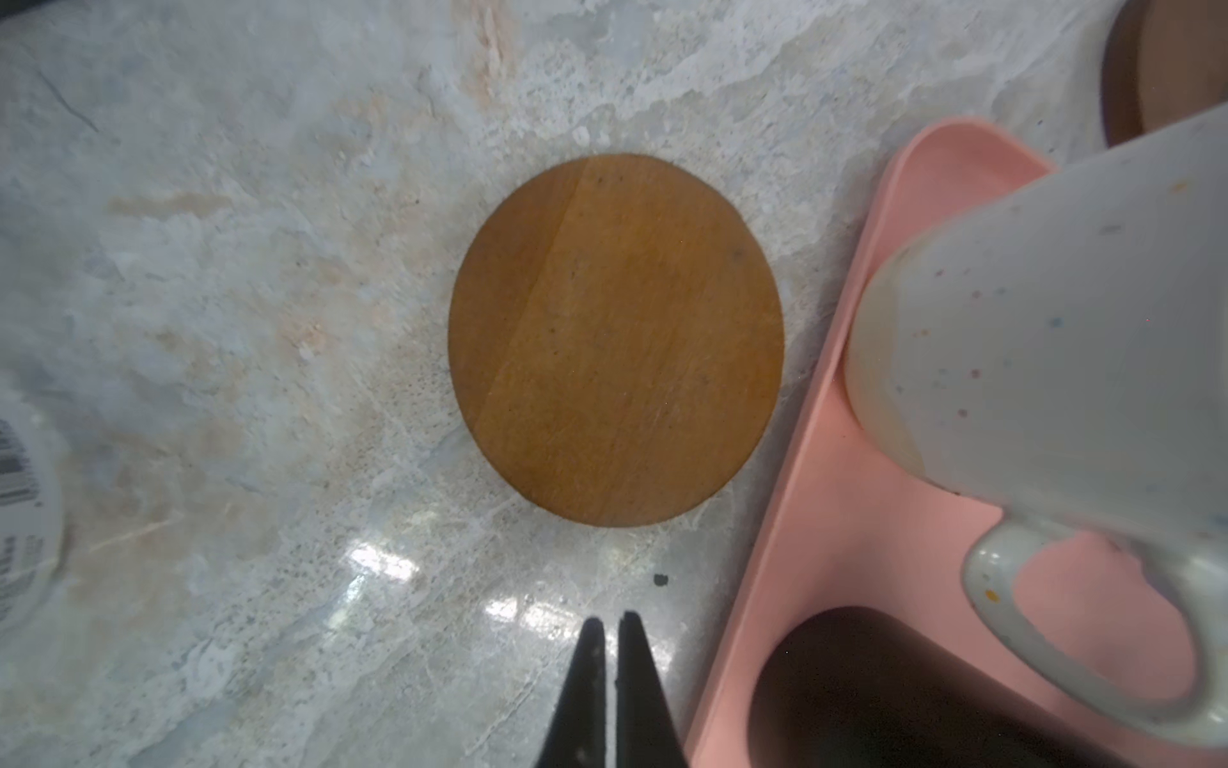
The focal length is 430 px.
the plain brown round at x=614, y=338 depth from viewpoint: 13.6 cm
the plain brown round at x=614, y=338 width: 10.8 cm
